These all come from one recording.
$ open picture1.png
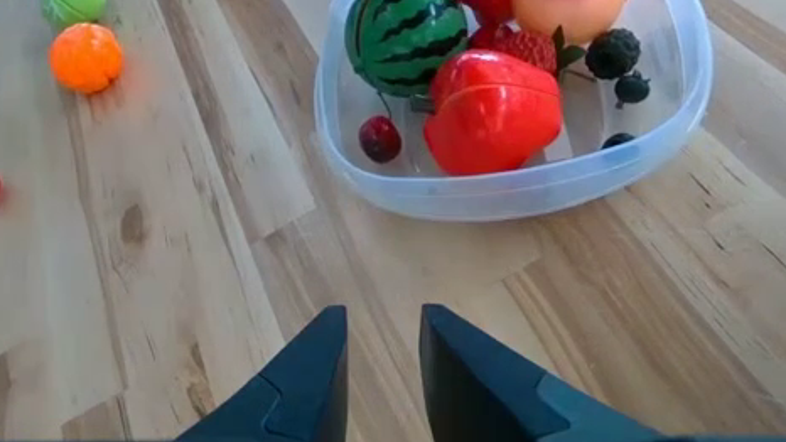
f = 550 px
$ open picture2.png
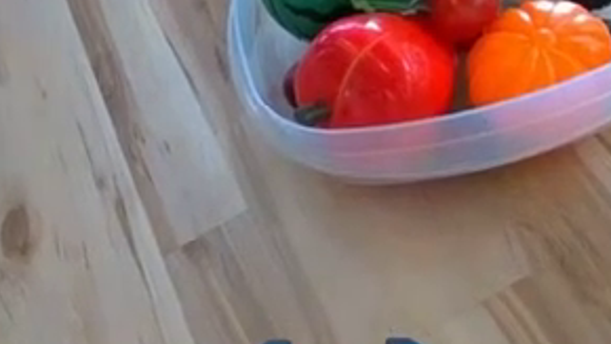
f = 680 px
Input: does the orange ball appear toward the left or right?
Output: right
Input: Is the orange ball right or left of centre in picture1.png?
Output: left
